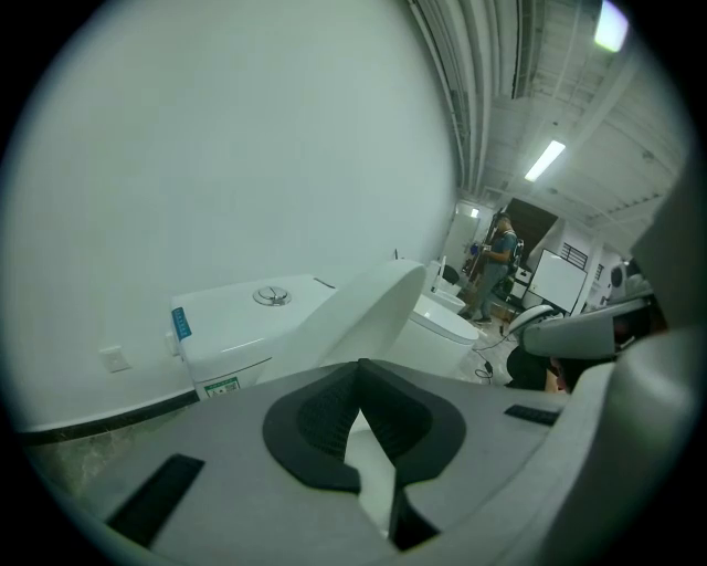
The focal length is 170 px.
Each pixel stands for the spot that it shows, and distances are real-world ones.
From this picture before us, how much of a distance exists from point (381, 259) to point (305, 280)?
1.108 m

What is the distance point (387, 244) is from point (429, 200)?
1096 mm

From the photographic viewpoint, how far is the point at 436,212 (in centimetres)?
241.1

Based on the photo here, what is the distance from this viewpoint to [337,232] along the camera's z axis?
84.7cm

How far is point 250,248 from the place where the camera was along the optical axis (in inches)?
20.02

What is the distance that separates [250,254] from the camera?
20.42 inches

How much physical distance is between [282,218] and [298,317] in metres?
0.460

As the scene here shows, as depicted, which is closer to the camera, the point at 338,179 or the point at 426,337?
the point at 338,179

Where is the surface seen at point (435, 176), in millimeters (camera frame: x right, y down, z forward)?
(1019, -1335, 1785)

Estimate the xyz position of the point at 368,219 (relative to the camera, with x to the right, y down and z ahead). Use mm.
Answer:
(85, -398, 1024)

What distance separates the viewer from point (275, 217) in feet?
1.772

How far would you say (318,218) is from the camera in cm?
70.6

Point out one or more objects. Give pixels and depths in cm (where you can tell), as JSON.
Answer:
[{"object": "tank", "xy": [249, 322], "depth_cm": 20.7}, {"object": "lid", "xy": [370, 314]}]

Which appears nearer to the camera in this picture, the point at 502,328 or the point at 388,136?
the point at 388,136

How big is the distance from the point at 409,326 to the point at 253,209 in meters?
0.935

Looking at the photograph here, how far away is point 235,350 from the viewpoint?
0.163 meters

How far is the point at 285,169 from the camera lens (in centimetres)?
48.6

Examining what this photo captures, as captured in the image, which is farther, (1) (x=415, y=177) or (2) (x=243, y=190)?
(1) (x=415, y=177)
